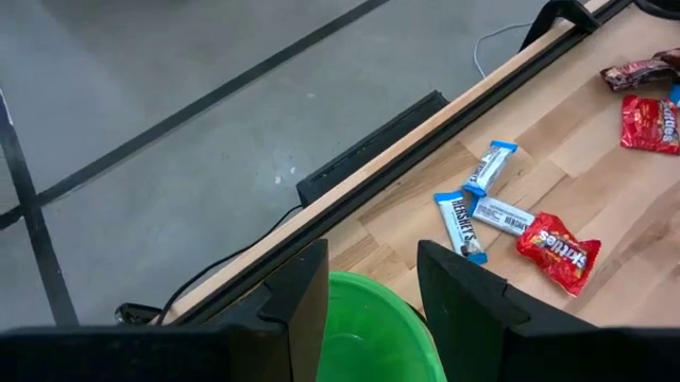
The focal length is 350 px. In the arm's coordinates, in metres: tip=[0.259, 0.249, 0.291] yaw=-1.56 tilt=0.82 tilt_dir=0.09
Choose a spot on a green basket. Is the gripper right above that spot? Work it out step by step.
Green basket: pixel (378, 348)
Where the gripper would land: (375, 327)
Offset right in the image ~ 0.002 m
Offset up in the image ~ -0.017 m
Image right, in the arm's axes = (cos(yaw), sin(yaw)) = (cos(-1.56), sin(-1.56)) = (0.011, -1.000)
Image up, in the arm's axes = (-sin(yaw), cos(yaw)) = (1.000, 0.011)
Move = offset right * image right + offset up * image up = 0.002 * (0.011, -1.000) + (-0.017) * (1.000, 0.011) = (-0.017, -0.002) m
Goal = tip + move = (0.259, 0.249) + (-0.017, -0.002) = (0.242, 0.247) m
Length of the move = sqrt((-0.017)**2 + (-0.002)**2) = 0.017 m
Lined up (within 0.02 m)? 0.017 < 0.02, so yes
